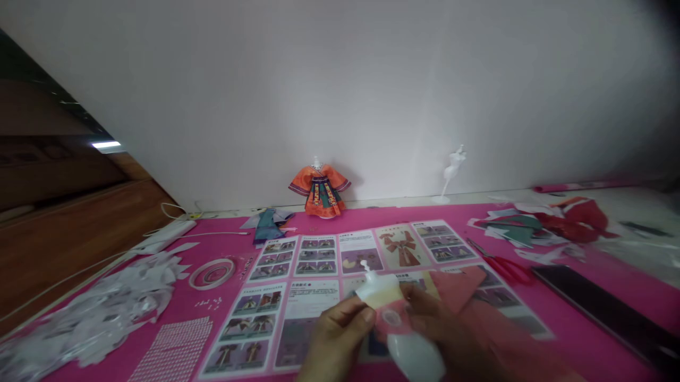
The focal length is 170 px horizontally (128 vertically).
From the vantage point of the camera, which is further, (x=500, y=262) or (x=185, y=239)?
(x=185, y=239)

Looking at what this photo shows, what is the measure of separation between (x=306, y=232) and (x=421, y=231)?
1.078 feet

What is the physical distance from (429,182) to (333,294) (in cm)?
54.0

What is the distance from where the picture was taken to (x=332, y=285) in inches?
13.20

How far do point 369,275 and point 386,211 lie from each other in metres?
0.401

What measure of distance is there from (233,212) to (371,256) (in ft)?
1.849

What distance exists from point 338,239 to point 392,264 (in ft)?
0.523

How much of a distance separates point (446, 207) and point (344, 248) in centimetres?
40.6

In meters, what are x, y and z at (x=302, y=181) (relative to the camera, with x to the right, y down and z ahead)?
(-0.128, -0.047, 0.484)

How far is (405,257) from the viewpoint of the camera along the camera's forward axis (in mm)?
383

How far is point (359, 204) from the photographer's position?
2.110 ft

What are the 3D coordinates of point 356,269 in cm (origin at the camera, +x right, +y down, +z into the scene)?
(2.3, 22.5, 37.0)

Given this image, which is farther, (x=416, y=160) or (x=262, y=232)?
(x=416, y=160)

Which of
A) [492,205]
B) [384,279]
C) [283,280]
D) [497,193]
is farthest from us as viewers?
[497,193]

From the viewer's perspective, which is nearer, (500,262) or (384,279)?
(384,279)

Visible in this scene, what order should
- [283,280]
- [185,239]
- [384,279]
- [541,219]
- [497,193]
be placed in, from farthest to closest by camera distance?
[497,193], [185,239], [541,219], [283,280], [384,279]

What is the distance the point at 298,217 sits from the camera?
0.567 m

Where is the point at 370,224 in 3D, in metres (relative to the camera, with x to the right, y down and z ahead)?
(0.076, 0.131, 0.520)

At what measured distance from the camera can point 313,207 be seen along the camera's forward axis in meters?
0.534

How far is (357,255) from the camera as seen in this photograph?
1.326ft

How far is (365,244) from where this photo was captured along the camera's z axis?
431 millimetres

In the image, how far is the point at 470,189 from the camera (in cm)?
66.1

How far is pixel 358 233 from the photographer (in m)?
0.468
